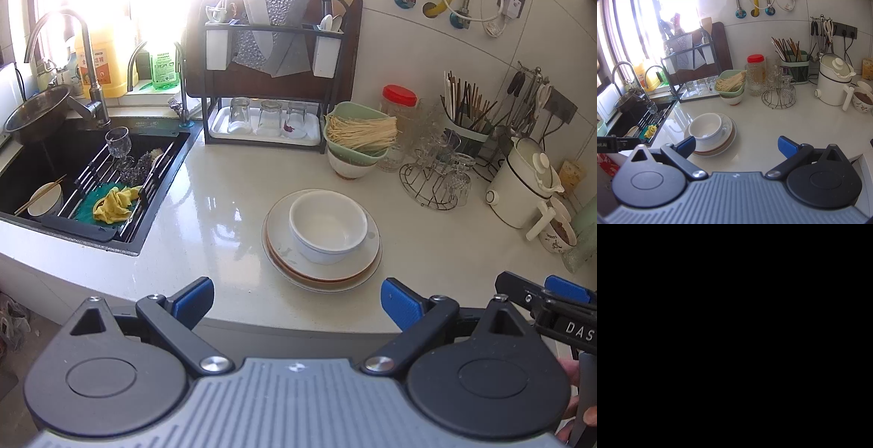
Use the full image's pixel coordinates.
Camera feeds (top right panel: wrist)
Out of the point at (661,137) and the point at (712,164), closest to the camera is the point at (712,164).
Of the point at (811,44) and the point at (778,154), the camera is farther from the point at (811,44).
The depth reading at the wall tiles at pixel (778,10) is 19.9 inches.
